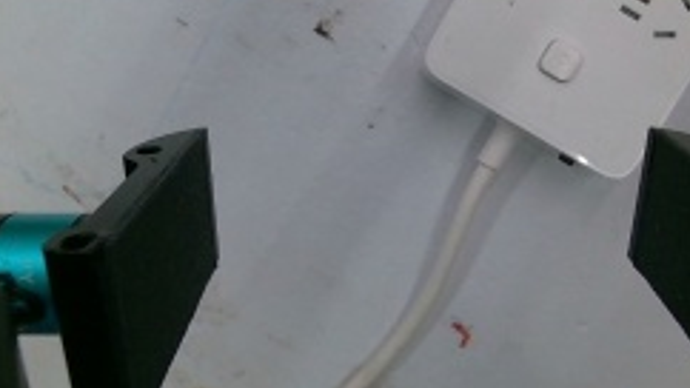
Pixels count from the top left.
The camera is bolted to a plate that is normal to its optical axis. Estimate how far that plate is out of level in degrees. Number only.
8

